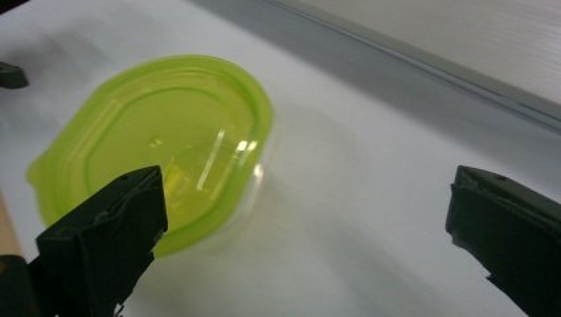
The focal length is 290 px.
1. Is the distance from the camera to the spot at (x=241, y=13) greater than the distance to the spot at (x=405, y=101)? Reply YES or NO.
YES
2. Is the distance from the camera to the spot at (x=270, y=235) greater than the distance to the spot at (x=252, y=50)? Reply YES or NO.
NO
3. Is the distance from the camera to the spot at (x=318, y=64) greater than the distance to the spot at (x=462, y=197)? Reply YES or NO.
YES
